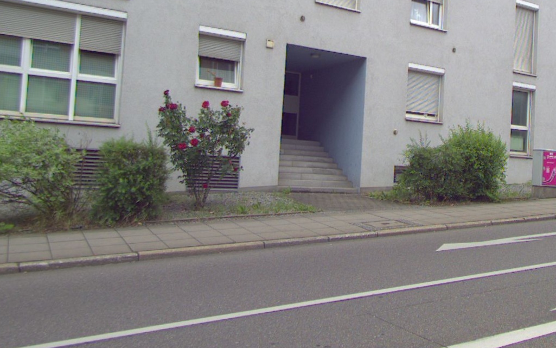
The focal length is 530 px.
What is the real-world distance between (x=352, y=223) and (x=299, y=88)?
9.21m

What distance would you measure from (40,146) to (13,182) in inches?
26.6

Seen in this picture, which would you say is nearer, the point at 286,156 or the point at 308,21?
the point at 308,21

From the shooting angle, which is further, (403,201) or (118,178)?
(403,201)

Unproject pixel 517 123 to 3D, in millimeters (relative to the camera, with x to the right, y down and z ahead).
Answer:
(8271, -1661, 17652)

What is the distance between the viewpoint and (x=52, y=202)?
31.0 ft

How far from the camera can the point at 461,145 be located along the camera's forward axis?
12.8m

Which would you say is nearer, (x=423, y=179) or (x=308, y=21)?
(x=423, y=179)

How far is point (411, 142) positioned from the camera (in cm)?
1320

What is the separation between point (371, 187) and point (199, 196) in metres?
5.48

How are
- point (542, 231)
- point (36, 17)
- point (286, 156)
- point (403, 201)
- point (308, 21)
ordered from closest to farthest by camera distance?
point (542, 231) < point (36, 17) < point (403, 201) < point (308, 21) < point (286, 156)

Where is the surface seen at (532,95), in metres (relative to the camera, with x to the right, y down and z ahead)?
(8.87, -2.61, 17.67)

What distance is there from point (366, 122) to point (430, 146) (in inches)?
93.6

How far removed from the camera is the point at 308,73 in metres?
17.5

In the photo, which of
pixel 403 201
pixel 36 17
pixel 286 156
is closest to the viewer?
pixel 36 17

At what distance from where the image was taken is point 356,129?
1488cm

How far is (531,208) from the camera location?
452 inches

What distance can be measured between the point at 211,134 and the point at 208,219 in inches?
70.2

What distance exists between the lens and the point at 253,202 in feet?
37.7

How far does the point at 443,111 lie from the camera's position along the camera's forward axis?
1593cm

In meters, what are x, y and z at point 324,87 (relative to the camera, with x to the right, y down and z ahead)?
(1.47, -2.62, 16.55)

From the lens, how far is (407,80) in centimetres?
1550

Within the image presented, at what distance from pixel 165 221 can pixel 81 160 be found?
6.14 feet
